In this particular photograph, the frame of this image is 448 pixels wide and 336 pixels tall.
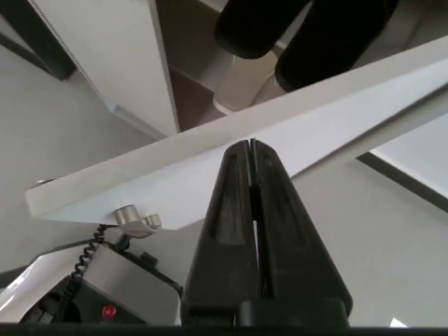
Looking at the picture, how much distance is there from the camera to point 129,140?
1023mm

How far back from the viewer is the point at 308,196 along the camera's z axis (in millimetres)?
1099

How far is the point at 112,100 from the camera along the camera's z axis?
870 millimetres

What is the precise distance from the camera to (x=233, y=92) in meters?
0.56

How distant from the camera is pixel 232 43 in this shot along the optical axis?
0.37m

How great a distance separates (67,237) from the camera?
39.04 inches
